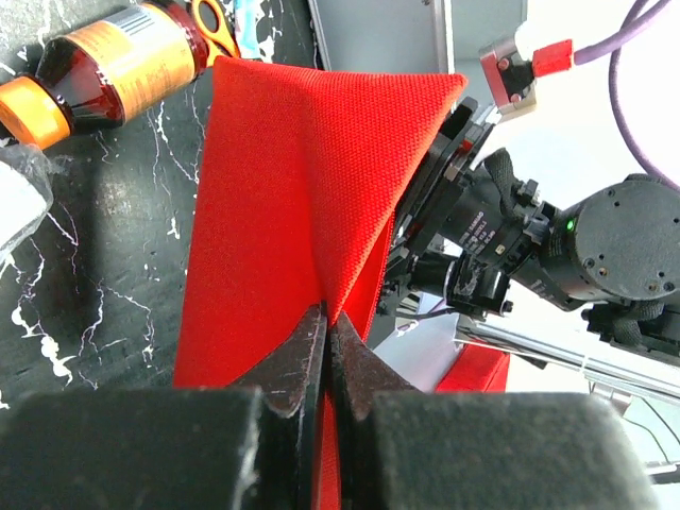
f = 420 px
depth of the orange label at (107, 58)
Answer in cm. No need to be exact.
The camera is 19 cm from the orange label at (107, 58).

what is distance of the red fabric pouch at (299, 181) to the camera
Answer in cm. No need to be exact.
15 cm or so.

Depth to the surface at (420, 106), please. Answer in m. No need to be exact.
Somewhere near 0.13 m.

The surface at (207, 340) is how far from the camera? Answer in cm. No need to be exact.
Its depth is about 19 cm.

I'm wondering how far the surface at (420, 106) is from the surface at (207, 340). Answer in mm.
The distance is about 131 mm.

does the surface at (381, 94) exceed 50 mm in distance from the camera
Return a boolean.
true

